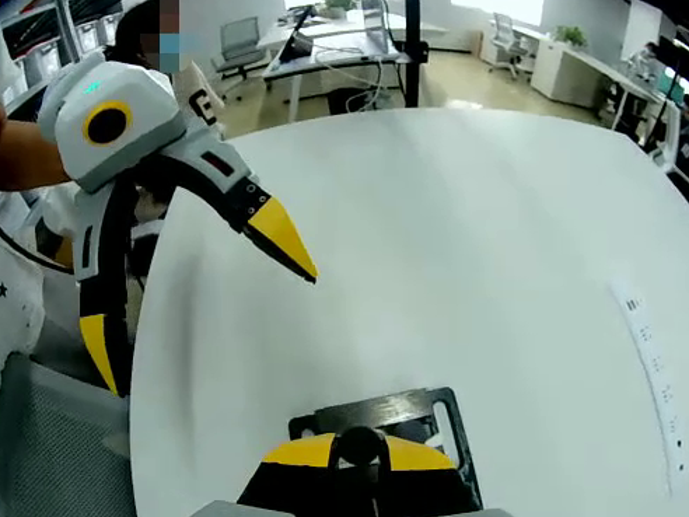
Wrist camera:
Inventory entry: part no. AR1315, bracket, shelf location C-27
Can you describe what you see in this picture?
A white table in an office is seen from above a yellow-and-black gripper, with another yellow-tipped gripper device at the left and desks and chairs in the background.

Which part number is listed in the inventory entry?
The part number listed is AR1315.

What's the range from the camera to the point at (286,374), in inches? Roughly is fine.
10 inches

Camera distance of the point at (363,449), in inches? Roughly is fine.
4 inches

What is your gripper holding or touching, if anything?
Possibly the dark, flat object below it

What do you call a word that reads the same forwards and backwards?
A palindrome

